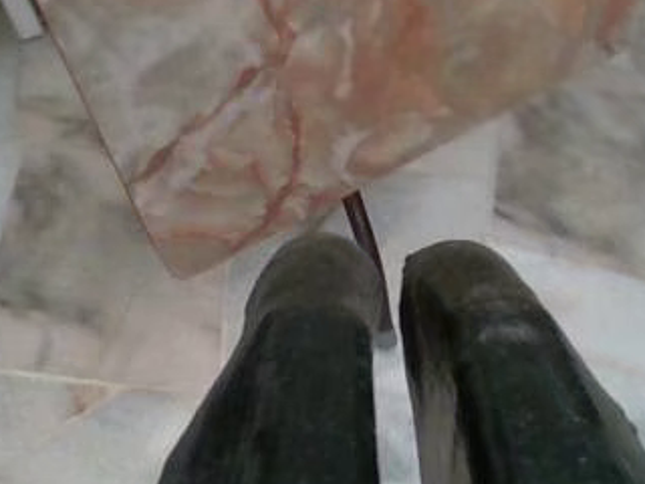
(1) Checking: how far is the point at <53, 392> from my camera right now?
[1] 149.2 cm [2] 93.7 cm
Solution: 2
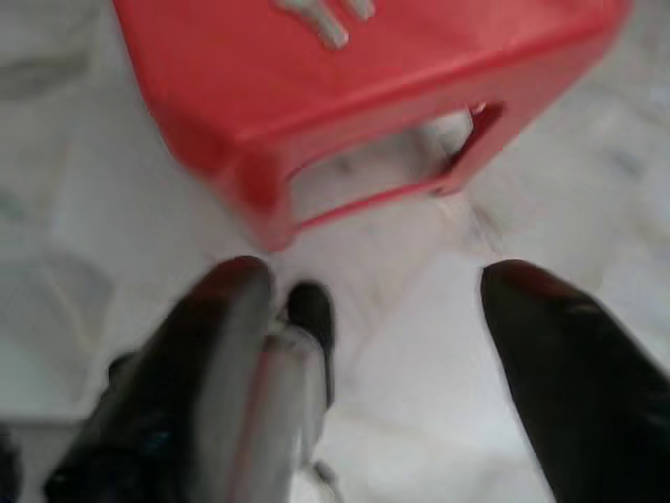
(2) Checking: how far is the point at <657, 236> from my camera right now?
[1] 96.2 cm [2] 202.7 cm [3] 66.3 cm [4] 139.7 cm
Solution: 3
